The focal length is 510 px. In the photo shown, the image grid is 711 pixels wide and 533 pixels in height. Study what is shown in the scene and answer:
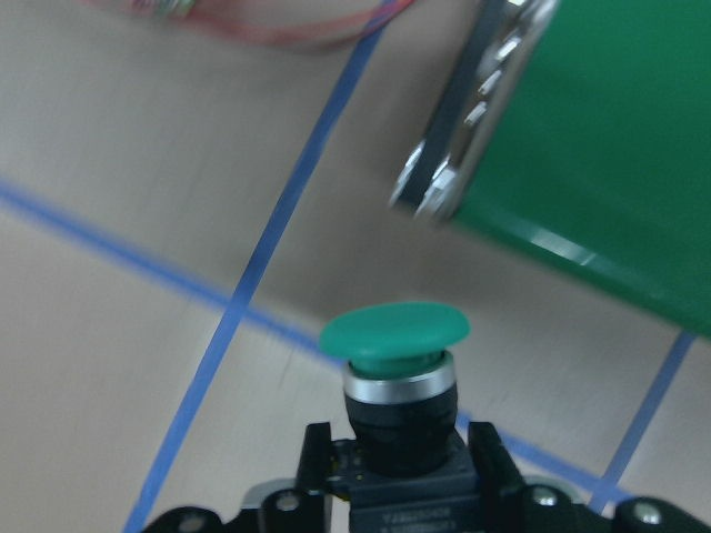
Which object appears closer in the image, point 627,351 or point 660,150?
point 660,150

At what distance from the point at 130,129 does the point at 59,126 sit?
0.128 ft

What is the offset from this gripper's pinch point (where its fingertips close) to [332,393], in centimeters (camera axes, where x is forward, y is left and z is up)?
(13.5, 2.8, -1.5)

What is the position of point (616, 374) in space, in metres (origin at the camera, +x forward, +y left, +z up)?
(0.297, -0.148, -0.063)

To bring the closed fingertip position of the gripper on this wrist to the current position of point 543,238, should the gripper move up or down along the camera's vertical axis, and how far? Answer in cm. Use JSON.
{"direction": "up", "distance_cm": 6.9}

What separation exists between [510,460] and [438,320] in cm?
4.4

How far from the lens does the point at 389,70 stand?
0.288 metres

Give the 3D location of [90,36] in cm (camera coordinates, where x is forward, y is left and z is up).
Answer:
(28.1, 14.8, 12.6)

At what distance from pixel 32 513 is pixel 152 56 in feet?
0.886

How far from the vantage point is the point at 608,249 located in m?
0.202

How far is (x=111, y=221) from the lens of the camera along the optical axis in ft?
0.944

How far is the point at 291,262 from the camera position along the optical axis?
0.291 m

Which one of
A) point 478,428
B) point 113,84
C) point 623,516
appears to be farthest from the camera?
point 113,84

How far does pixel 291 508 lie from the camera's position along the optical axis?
0.359ft

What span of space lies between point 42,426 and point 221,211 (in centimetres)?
16.1

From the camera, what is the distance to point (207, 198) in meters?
0.289

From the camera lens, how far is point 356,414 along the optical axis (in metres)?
0.146

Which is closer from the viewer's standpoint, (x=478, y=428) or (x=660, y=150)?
(x=478, y=428)

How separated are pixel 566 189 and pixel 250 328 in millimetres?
182

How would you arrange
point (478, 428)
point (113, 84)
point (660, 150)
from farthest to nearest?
point (113, 84) → point (660, 150) → point (478, 428)

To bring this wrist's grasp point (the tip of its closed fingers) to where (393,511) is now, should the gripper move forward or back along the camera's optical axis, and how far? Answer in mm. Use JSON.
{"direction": "back", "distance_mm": 32}

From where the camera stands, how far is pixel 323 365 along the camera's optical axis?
29.5cm

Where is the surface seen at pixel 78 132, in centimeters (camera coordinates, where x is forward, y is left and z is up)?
(28.4, 15.6, 7.4)

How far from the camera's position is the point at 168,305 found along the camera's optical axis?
0.291 meters

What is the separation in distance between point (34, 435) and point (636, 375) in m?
0.348

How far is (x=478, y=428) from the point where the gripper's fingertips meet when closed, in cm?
2.7

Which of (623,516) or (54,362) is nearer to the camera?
(623,516)
